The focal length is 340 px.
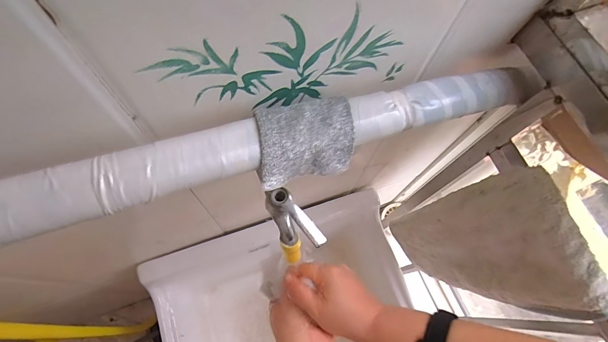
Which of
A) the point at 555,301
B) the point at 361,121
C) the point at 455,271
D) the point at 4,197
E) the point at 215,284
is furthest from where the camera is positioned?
the point at 215,284

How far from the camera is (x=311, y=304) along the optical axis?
38.6 cm

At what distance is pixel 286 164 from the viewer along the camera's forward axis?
11.59 inches

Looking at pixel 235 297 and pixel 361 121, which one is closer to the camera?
pixel 361 121

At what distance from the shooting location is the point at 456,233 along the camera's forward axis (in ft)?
1.923

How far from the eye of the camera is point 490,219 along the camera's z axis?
0.502m

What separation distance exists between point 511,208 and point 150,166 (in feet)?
1.469

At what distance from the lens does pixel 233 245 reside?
3.161 feet

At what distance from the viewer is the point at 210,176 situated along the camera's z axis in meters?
0.267

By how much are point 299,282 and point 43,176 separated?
0.277 metres

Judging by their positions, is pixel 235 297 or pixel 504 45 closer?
pixel 504 45

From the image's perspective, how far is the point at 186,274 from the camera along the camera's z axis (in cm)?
90.0

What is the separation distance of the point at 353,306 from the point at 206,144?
0.789 feet

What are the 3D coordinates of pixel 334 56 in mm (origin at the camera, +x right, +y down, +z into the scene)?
(27, -101, 301)

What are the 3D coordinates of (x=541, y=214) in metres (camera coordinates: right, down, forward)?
(0.296, 0.054, 0.426)

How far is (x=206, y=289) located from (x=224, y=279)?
52 mm

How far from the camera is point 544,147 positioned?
22.53 inches

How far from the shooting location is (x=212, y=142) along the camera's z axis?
268 mm

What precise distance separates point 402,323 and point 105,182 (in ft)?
1.000

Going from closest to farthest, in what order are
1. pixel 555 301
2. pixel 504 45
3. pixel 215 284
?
pixel 504 45 → pixel 555 301 → pixel 215 284

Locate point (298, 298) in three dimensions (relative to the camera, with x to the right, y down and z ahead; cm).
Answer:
(-0.6, 14.9, 39.9)

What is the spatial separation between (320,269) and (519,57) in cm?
33.0

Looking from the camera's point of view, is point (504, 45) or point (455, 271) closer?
point (504, 45)
